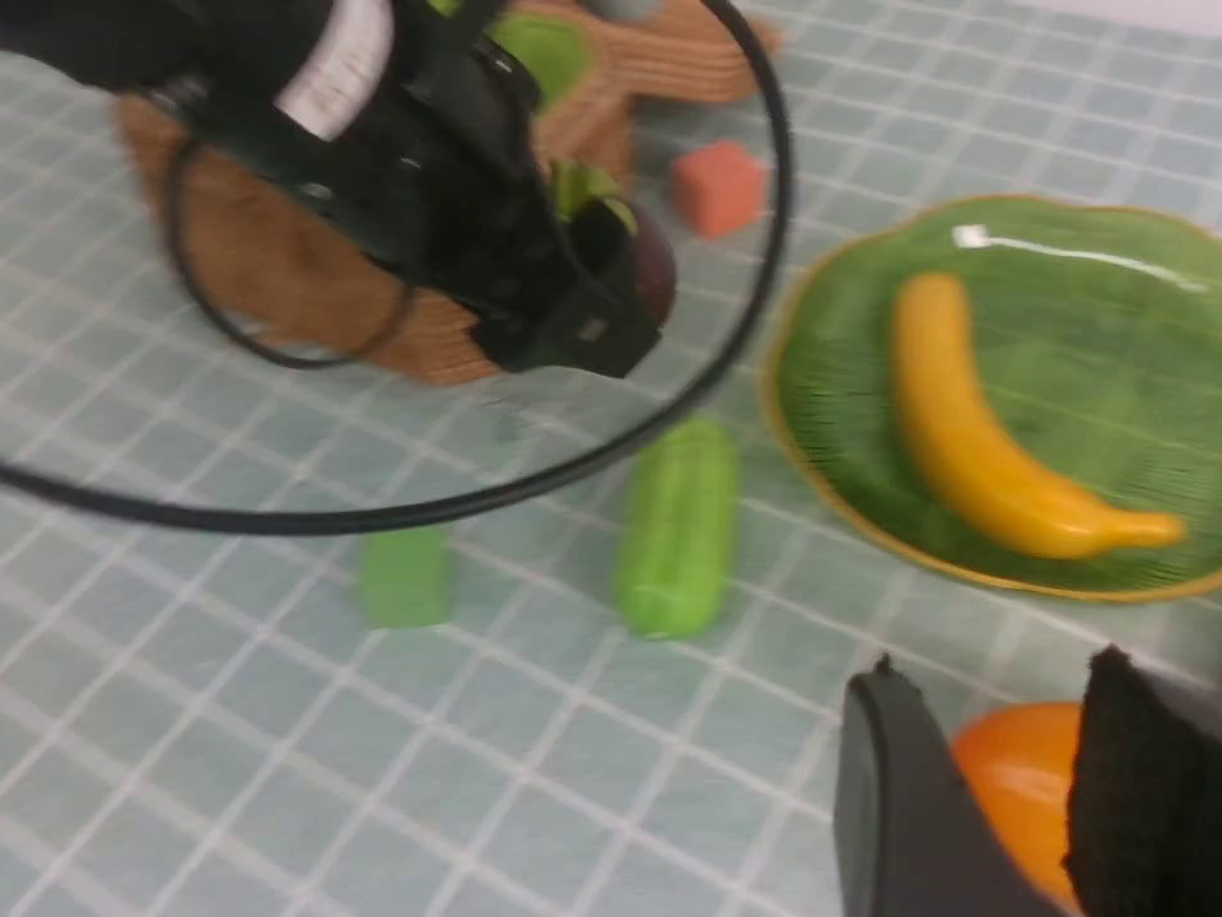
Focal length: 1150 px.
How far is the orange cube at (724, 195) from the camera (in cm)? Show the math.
Real size ≈ 5.2 cm
Endpoints: (702, 146), (740, 228)
Apparent size = √((740 - 702)² + (228 - 146)²) = 90 px
Distance = focal length × real size / apparent size = 1150 × 5.2 / 90 = 66.4 cm
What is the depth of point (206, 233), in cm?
62.6
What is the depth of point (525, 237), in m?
0.324
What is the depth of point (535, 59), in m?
0.627
